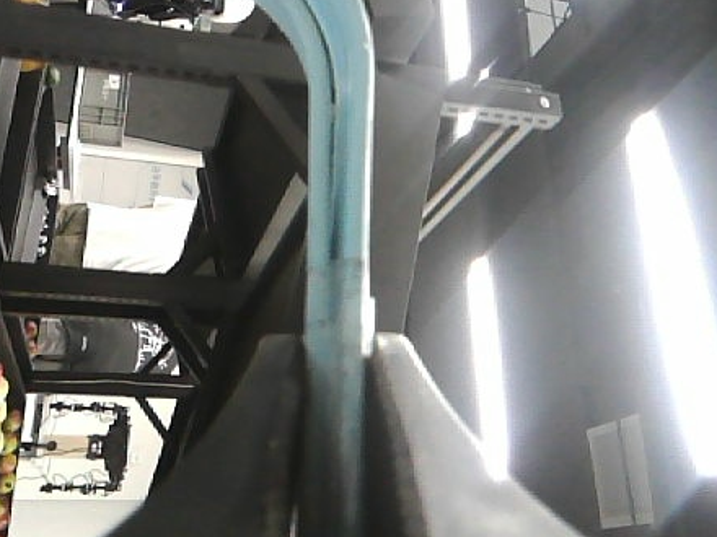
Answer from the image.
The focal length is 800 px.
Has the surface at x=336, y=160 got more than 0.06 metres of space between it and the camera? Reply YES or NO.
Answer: YES
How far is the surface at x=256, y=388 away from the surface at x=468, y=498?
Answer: 0.023 metres
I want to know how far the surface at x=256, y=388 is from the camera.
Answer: 0.078 metres
